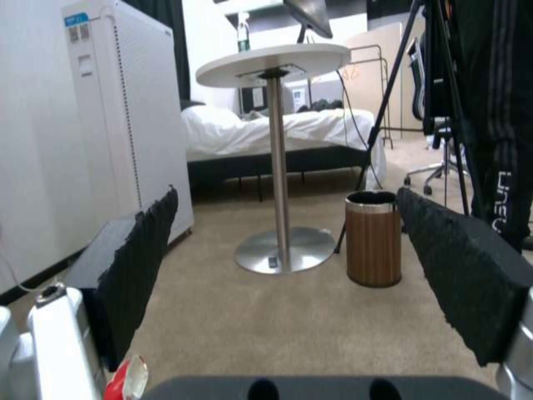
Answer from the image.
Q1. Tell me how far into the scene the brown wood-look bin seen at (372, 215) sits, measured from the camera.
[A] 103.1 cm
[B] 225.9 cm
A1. [A]

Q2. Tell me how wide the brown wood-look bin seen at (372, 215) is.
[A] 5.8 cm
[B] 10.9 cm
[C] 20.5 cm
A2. [C]

